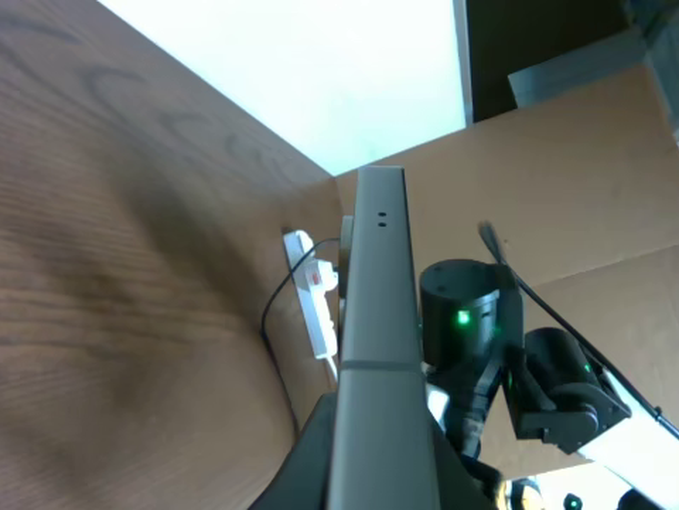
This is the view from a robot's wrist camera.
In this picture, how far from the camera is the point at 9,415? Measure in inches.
11.1 inches.
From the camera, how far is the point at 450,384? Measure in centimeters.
Close to 31.7 centimeters.
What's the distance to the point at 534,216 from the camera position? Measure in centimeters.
I'd estimate 98.9 centimeters.
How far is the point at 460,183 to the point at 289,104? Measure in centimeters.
Looks like 46.1 centimeters.
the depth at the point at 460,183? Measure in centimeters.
The depth is 105.2 centimeters.
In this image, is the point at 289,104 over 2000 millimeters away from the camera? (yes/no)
No
